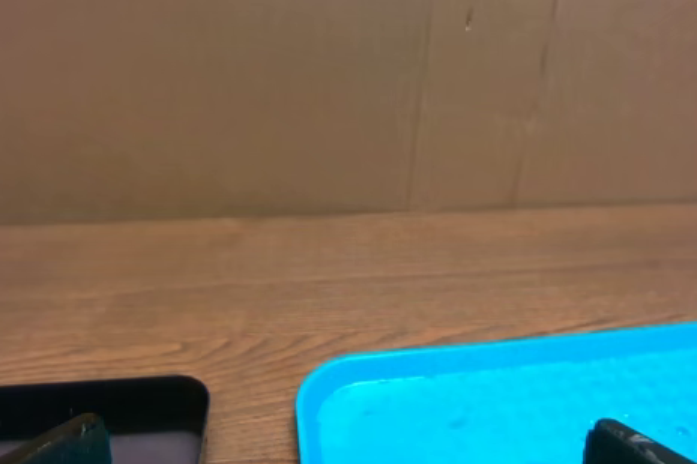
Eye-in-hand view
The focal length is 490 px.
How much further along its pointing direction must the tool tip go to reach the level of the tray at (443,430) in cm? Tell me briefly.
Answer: 16.5 cm.
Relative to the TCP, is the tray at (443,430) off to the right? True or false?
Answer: true
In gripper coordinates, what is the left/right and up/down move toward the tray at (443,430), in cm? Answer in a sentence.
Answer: You'd move 6.2 cm right and 15.8 cm down.
